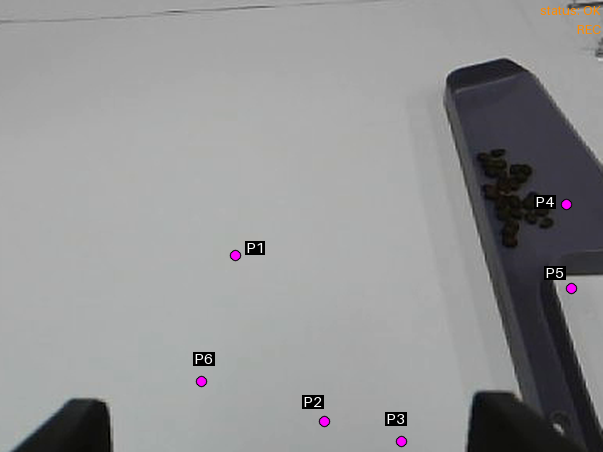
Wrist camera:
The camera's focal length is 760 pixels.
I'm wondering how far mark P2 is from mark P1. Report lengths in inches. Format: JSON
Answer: {"estimate_in": 4.4}
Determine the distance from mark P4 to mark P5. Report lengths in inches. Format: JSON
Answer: {"estimate_in": 2.3}
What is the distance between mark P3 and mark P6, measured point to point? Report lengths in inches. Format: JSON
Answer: {"estimate_in": 3.9}
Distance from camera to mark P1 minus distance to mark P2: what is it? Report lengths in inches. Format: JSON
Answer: {"estimate_in": 2.6}
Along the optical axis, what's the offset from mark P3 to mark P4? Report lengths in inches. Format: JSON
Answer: {"estimate_in": 3.7}
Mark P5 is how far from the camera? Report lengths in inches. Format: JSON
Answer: {"estimate_in": 15.9}
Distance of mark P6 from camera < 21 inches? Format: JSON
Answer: {"estimate": true}
